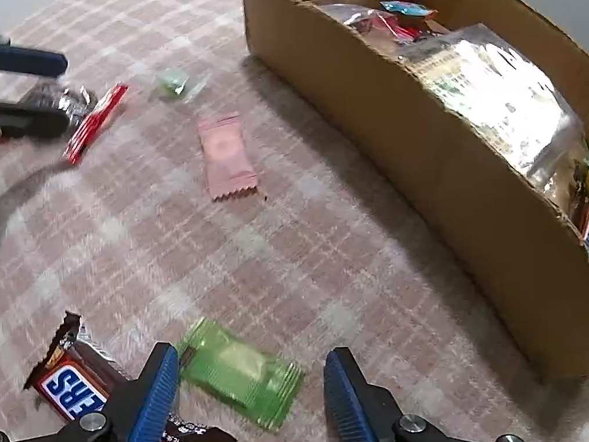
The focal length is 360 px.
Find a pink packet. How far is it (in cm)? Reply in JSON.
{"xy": [231, 174], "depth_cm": 15.9}
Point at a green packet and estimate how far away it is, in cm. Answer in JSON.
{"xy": [253, 381], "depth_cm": 12.4}
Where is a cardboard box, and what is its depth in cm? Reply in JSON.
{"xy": [512, 237], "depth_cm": 9.6}
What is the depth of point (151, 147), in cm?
17.5
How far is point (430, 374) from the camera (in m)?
0.121
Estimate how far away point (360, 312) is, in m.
0.134
